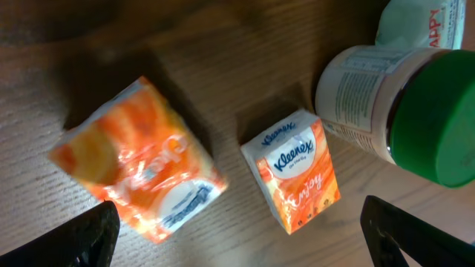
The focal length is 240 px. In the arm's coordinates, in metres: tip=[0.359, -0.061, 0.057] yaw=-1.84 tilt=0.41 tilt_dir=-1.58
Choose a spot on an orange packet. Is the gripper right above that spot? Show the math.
Orange packet: at (132, 154)
Spot straight below the gripper: (206, 175)
Error right in the picture ≈ -0.034 m
Error up in the picture ≈ 0.019 m
Picture right, in the arm's axes = (cos(yaw), sin(yaw)) = (cos(-1.84), sin(-1.84)) = (-0.266, -0.964)
Picture up, in the arm's axes = (-sin(yaw), cos(yaw)) = (0.964, -0.266)
Move = error right × picture right + error up × picture up = -0.034 × (-0.266, -0.964) + 0.019 × (0.964, -0.266) = (0.027, 0.028) m
New position = tip + move = (0.359, -0.061) + (0.027, 0.028) = (0.386, -0.033) m
Distance to move = √(0.027² + 0.028²) = 0.039 m
Lined up (within 0.02 m)? 0.039 ≥ 0.02, so no
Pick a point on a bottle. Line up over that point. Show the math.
Bottle: at (395, 95)
Spot straight below the gripper: (206, 175)
Error right in the picture ≈ 0.088 m
Error up in the picture ≈ 0.043 m
Picture right, in the arm's axes = (cos(yaw), sin(yaw)) = (cos(-1.84), sin(-1.84)) = (-0.266, -0.964)
Picture up, in the arm's axes = (-sin(yaw), cos(yaw)) = (0.964, -0.266)
Move = error right × picture right + error up × picture up = 0.088 × (-0.266, -0.964) + 0.043 × (0.964, -0.266) = (0.018, -0.096) m
New position = tip + move = (0.359, -0.061) + (0.018, -0.096) = (0.377, -0.157) m
Distance to move = √(0.018² + (-0.096)²) = 0.098 m
Lined up before the move (within 0.02 m)? 0.098 ≥ 0.02, so no
